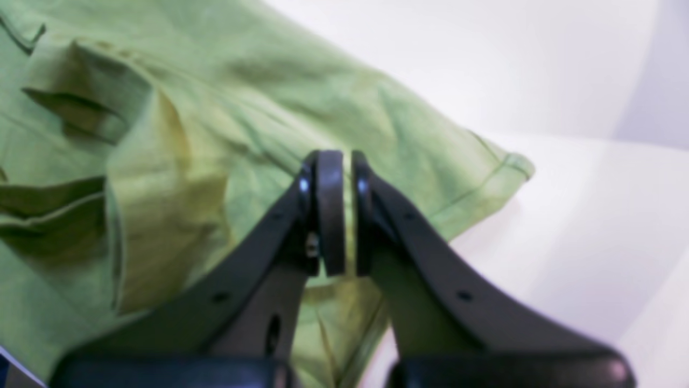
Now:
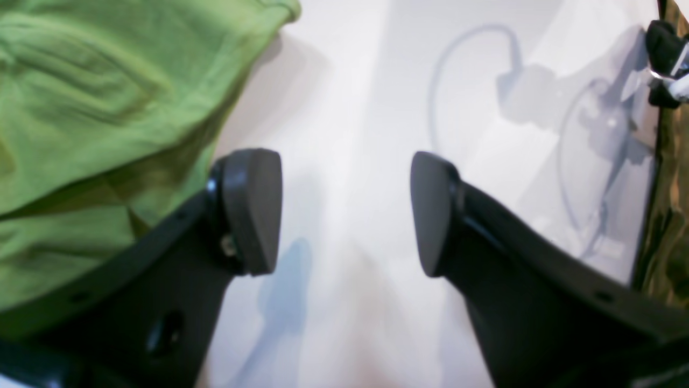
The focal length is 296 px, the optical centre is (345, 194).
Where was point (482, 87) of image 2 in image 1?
[652, 262]
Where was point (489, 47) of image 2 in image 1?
[668, 224]
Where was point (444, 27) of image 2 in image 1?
[634, 198]
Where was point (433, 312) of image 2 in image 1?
out of view
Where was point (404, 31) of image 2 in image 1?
[597, 196]
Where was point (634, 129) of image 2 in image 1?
out of view
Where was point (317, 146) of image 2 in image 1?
hidden
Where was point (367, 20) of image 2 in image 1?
[569, 180]
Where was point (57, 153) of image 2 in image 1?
hidden
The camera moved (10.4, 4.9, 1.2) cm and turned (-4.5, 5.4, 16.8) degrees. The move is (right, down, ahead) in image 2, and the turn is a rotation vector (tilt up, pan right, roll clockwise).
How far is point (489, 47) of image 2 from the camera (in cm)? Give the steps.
Same point in image 1: (668, 224)
Lens distortion: too large to triangulate
Depth by eye: about 22.3 cm
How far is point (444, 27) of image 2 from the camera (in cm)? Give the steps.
Same point in image 1: (634, 198)
Lens distortion: small
Corrected for the turn = (634, 198) rotated by (4.5, -5.4, -16.8) degrees = (574, 101)
Parallax in x = 574 - 444 = 130 px
Pixels from centre = 574 - 345 = 229 px
Depth = (focal length * move right - pixels from centre * move ahead) / parallax = (296 * 10.4 - 229 * 1.2) / 130 = (3078.4 - 274.8) / 130 = 2803.6 / 130 = 21.6 cm
